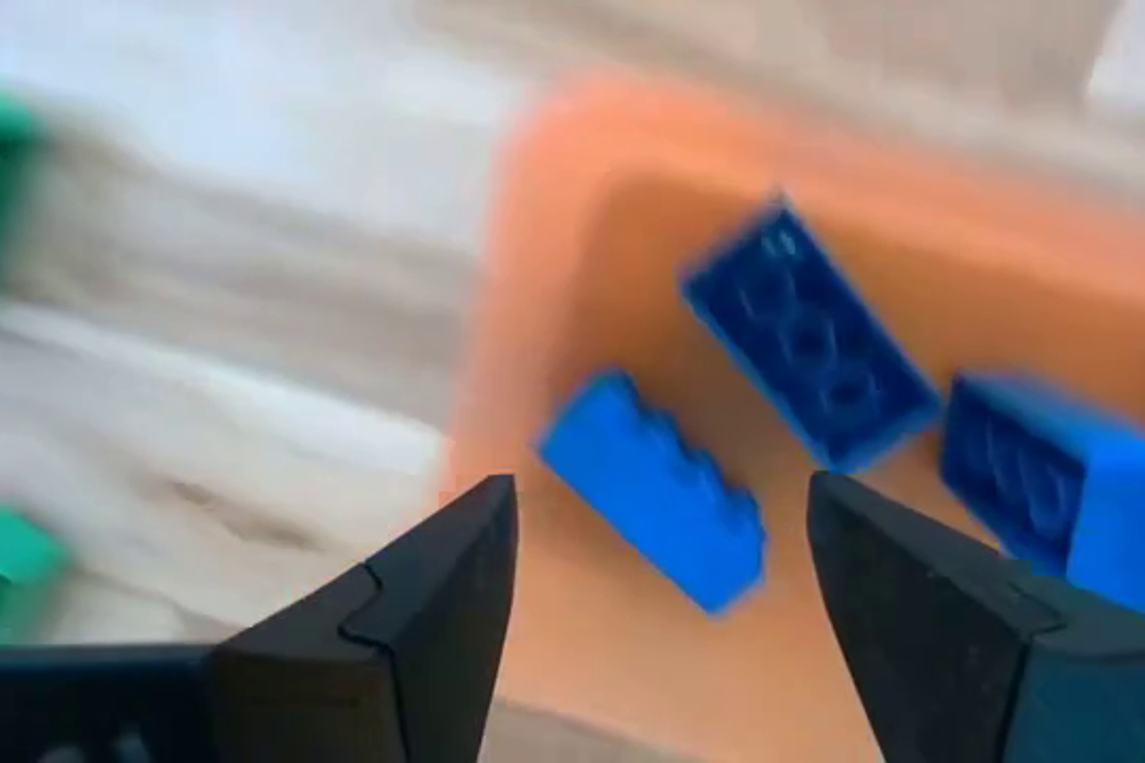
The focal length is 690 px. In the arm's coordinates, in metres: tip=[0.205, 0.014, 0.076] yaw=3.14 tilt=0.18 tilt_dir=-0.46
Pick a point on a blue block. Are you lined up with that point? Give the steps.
Blue block: pixel (613, 446)
Spot straight below the gripper: (696, 359)
Error right in the image ≈ -0.018 m
Error up in the image ≈ -0.013 m
Image right, in the arm's axes = (cos(yaw), sin(yaw)) = (cos(3.14), sin(3.14)) = (-1.000, 0.002)
Image up, in the arm's axes = (-sin(yaw), cos(yaw)) = (-0.002, -1.000)
Move = error right × image right + error up × image up = -0.018 × (-1.000, 0.002) + (-0.013) × (-0.002, -1.000) = (0.018, 0.013) m
Target = tip + move = (0.205, 0.014) + (0.018, 0.013) = (0.223, 0.027) m
Distance to move = √(0.018² + 0.013²) = 0.022 m
Lined up (within 0.02 m)? 0.022 ≥ 0.02, so no
